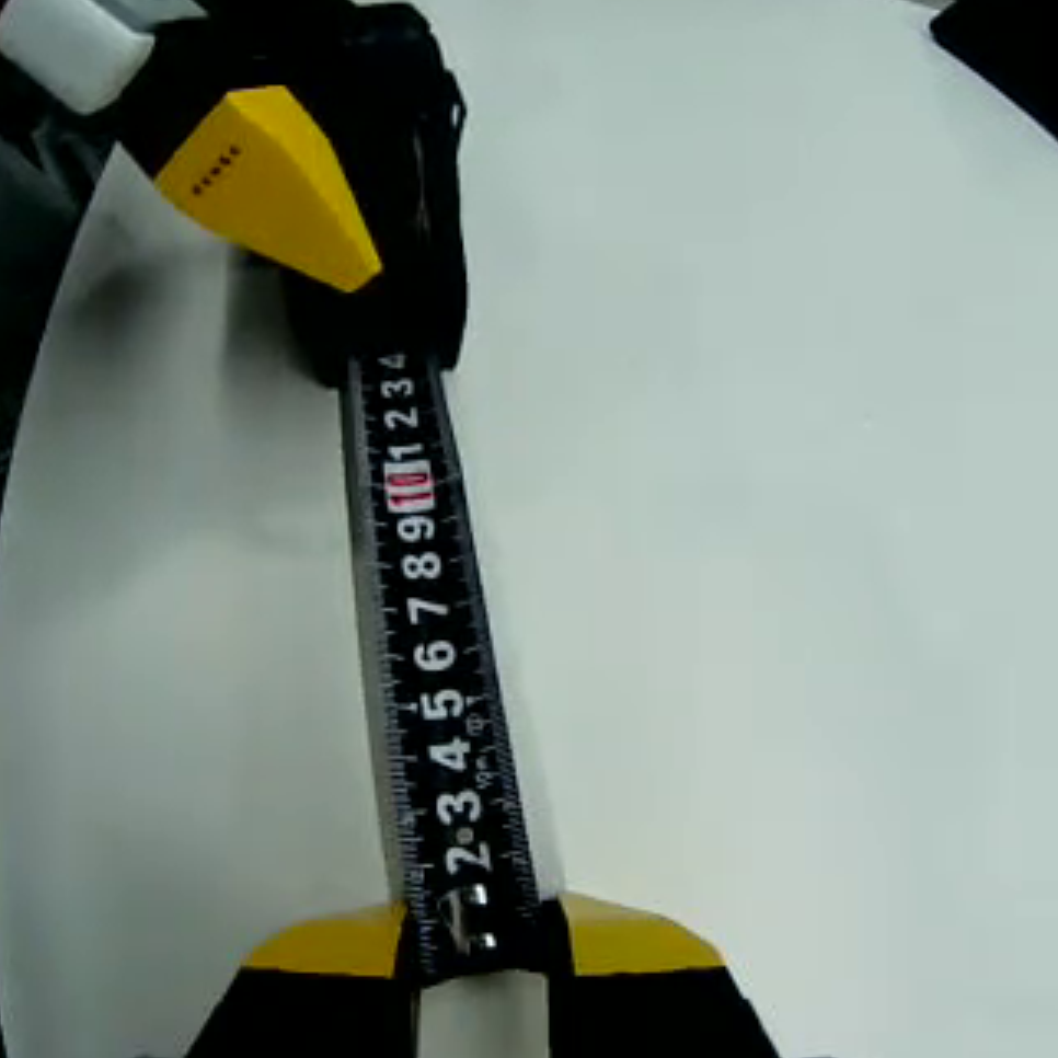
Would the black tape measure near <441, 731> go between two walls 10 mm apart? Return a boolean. False
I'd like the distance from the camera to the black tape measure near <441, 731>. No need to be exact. Its depth is about 13 cm.
